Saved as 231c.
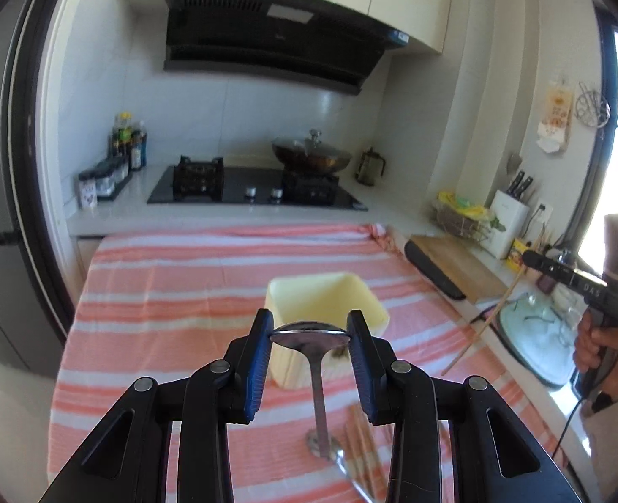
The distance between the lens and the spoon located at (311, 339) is 4.7 inches.
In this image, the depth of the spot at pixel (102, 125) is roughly 25.0 inches.
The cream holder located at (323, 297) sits 16.9 inches from the camera.
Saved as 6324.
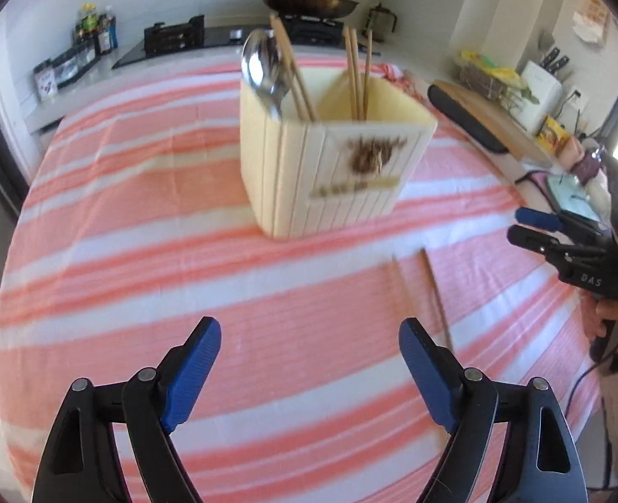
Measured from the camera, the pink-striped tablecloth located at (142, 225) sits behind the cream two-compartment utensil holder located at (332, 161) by 1.8 inches.
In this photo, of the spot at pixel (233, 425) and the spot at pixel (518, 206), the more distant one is the spot at pixel (518, 206).
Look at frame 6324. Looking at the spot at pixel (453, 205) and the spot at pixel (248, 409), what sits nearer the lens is the spot at pixel (248, 409).
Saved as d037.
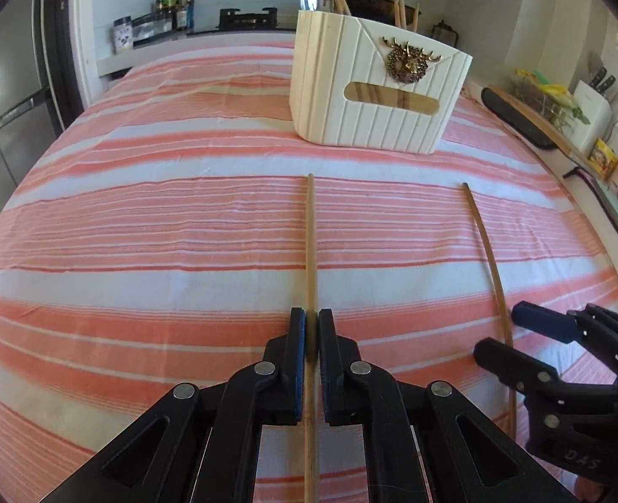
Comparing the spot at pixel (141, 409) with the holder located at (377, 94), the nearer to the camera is the spot at pixel (141, 409).
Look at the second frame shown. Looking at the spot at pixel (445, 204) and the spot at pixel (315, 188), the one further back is the spot at pixel (445, 204).
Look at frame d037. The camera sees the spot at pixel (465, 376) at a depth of 4.4 inches.
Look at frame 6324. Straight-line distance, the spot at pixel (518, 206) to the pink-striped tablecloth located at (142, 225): 22.6 inches.
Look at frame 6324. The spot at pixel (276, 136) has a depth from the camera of 6.2 inches.
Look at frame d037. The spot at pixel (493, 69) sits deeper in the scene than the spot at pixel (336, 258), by 17.2 inches.
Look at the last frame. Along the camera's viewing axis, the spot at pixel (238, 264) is 5.6 inches out.
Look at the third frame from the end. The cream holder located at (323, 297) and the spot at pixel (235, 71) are 38.0 inches apart.
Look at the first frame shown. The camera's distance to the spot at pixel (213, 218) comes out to 25.8 inches.
